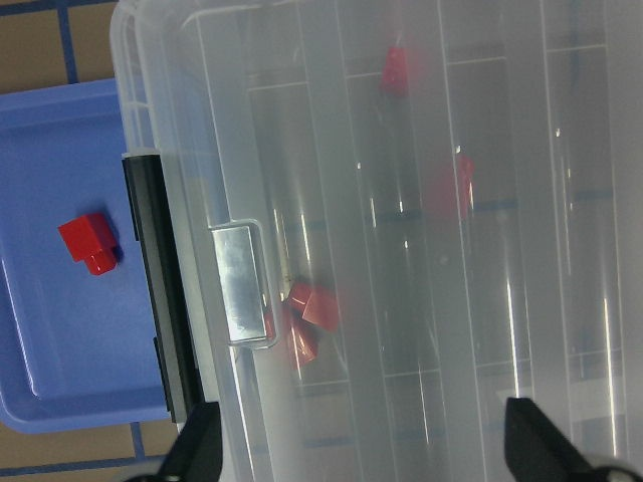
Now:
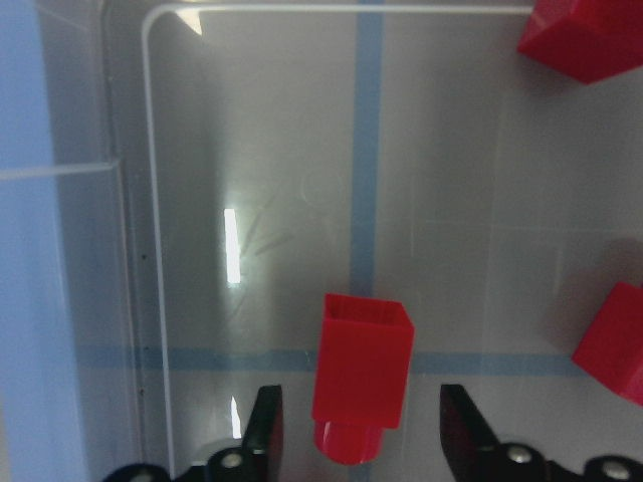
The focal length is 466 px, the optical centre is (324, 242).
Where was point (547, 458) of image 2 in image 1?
on the gripper
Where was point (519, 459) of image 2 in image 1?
on the gripper
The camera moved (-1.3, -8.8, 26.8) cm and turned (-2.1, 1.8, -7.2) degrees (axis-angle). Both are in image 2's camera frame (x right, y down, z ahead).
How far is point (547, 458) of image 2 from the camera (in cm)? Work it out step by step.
Same point in image 1: it moves with the camera, so can't triangulate
Depth by eye ≈ 11.7 cm
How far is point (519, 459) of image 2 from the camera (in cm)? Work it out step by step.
Same point in image 1: it moves with the camera, so can't triangulate
Depth by eye ≈ 11.0 cm
